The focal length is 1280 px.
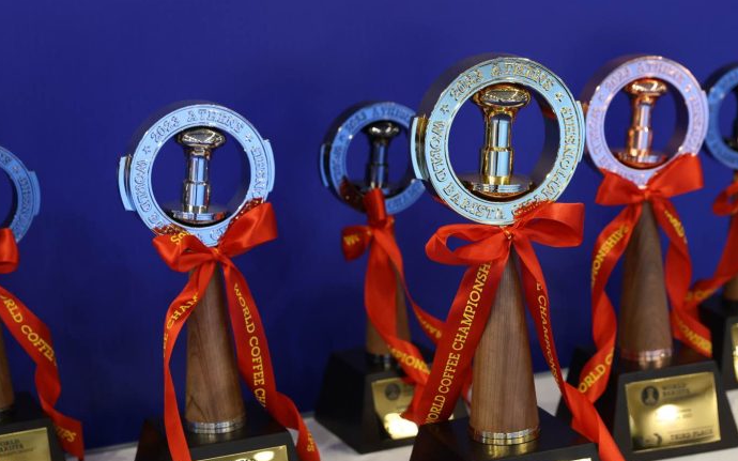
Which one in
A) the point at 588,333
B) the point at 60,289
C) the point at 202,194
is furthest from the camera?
the point at 588,333

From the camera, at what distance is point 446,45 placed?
1.53 metres

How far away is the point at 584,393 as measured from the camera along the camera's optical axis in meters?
1.35

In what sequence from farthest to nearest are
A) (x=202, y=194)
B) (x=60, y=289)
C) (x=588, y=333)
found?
(x=588, y=333), (x=60, y=289), (x=202, y=194)

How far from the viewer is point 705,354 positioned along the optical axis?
1.42 meters

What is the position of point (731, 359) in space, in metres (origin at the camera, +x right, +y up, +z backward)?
(0.44, -0.16, -1.54)

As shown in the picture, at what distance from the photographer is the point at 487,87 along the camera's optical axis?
1.12 meters

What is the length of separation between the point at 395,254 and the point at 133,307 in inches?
12.2

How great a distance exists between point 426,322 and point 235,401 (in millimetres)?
290

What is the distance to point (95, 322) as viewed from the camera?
144 cm

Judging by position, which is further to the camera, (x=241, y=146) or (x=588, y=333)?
(x=588, y=333)

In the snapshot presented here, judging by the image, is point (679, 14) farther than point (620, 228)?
Yes

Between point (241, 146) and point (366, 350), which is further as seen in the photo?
point (366, 350)

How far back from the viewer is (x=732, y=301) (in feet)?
5.13

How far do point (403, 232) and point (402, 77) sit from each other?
19 cm

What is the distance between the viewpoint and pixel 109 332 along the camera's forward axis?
1.45 meters

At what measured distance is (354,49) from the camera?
1488mm

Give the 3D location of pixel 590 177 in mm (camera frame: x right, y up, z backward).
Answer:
(282, 68, -1612)

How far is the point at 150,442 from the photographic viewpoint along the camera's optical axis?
1245mm

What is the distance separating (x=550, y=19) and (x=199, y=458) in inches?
28.3

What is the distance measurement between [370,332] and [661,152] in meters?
0.39

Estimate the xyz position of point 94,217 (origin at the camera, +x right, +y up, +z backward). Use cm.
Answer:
(-30, 1, -142)

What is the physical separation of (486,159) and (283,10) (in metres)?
0.41
